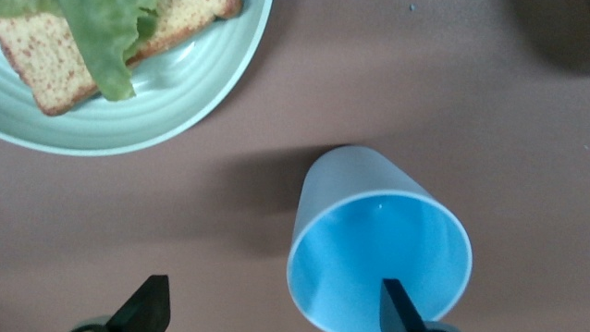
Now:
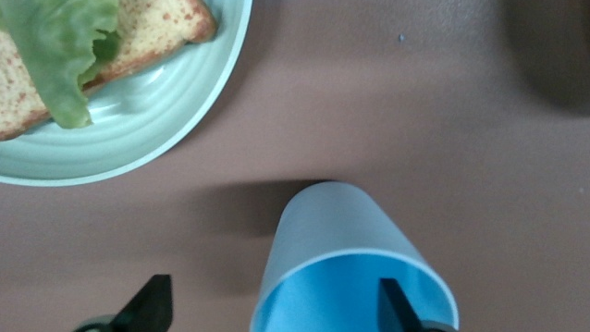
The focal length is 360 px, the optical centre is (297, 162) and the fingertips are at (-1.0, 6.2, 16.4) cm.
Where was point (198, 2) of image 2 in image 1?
out of view
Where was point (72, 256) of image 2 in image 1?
[114, 224]
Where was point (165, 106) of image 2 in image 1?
[197, 80]
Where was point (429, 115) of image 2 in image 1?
[440, 80]
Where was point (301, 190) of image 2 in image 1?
[321, 155]
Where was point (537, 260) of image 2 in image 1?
[545, 216]
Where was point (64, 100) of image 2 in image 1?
[110, 74]
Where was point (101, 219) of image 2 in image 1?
[138, 189]
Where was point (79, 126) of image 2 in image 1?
[123, 98]
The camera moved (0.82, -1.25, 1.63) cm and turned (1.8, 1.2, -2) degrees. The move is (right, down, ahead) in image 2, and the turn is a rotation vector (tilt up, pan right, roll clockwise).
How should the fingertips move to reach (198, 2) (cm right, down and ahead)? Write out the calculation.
In image 1: out of view, so can't triangulate
Depth by eye ≈ 14.6 cm
Right of the camera = (x − centre x) × depth / focal length = (198 − 297) × 14.6 / 360 = -4.0 cm
Down from the camera = (y − centre y) × depth / focal length = (2 − 162) × 14.6 / 360 = -6.5 cm
From the fingertips = (right, down, depth) − fingertips = (-4.0, -6.5, 14.6) − (-1.0, 6.2, 16.4) = (-3.0, -12.7, -1.8) cm
Between the fingers? no
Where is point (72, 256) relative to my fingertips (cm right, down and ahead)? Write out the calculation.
In image 1: (114, 224)
Lens distortion: small
Without the rotation = (114, 224) rotated by (-1.8, -1.2, 2) degrees = (101, 230)
Shift in x = 101 − 72 = 29 px
Pixels from centre = 101 − 297 = -196 px
Depth = (focal length × move right − pixels from centre × move ahead) / shift = (360 × 0.82 − (-196) × 1.63) / 29 = (295.2 − (-319.48)) / 29 = 614.68 / 29 = 21.2 cm
Right of the camera ≈ -13.4 cm
Down from the camera ≈ 5.6 cm
From the fingertips = (right, down, depth) − fingertips = (-13.4, 5.6, 21.2) − (-1.0, 6.2, 16.4) = (-12.4, -0.6, 4.8) cm
Between the fingers? no
